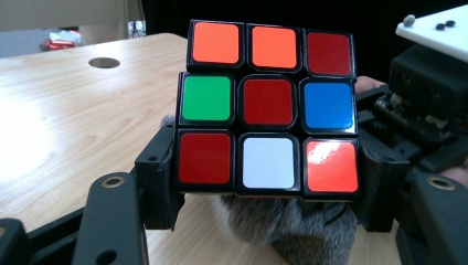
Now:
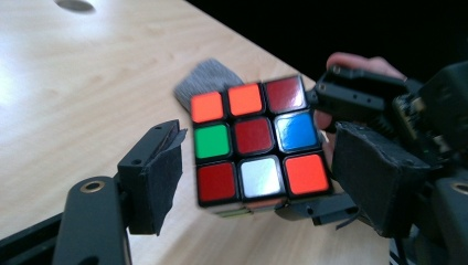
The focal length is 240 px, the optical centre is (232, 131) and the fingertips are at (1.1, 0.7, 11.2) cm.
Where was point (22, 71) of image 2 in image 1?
[67, 122]
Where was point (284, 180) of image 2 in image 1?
[301, 172]
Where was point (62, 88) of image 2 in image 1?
[99, 133]
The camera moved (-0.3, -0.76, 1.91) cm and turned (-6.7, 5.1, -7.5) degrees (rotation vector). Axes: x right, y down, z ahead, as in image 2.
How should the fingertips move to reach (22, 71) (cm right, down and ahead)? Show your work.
In image 1: (67, 122)
Lens distortion: small
With the camera's turn undone = (67, 122) rotated by (6.7, -5.1, 7.5) degrees = (35, 67)
Parallax in x = 35 − 22 = 13 px
Pixels from centre = 35 − 232 = -197 px
Depth = (focal length × move right − pixels from centre × move ahead) / parallax = (240 × (-0.3) − (-197) × 1.91) / 13 = (-72 − (-376.27)) / 13 = 304.27 / 13 = 23.4 cm
Right of the camera ≈ -20.7 cm
Down from the camera ≈ -6.0 cm
From the fingertips = (right, down, depth) − fingertips = (-20.7, -6.0, 23.4) − (1.1, 0.7, 11.2) = (-21.8, -6.7, 12.2) cm
Would closing now pinch that exact spot? no
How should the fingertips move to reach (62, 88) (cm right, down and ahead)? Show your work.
In image 1: (99, 133)
Lens distortion: small
With the camera's turn undone = (99, 133) rotated by (6.7, -5.1, 7.5) degrees = (71, 84)
Parallax in x = 71 − 62 = 9 px, too small to triangulate
Estimated depth ≈ 23.3 cm
Right of the camera ≈ -16.7 cm
Down from the camera ≈ -4.2 cm
From the fingertips = (right, down, depth) − fingertips = (-16.7, -4.2, 23.3) − (1.1, 0.7, 11.2) = (-17.8, -4.9, 12.1) cm
Would closing now pinch that exact spot? no
